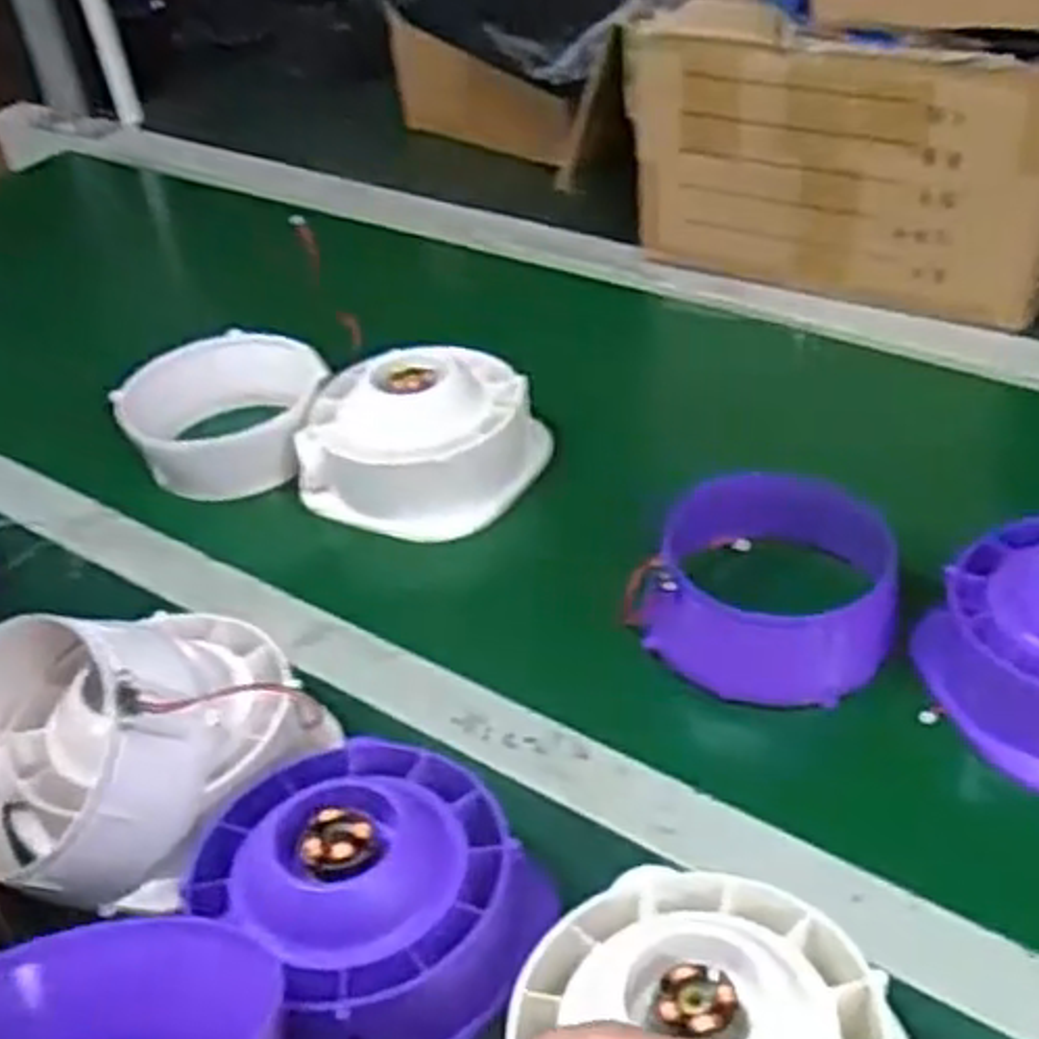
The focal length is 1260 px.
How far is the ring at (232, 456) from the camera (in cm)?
80.1
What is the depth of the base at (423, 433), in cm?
77.2
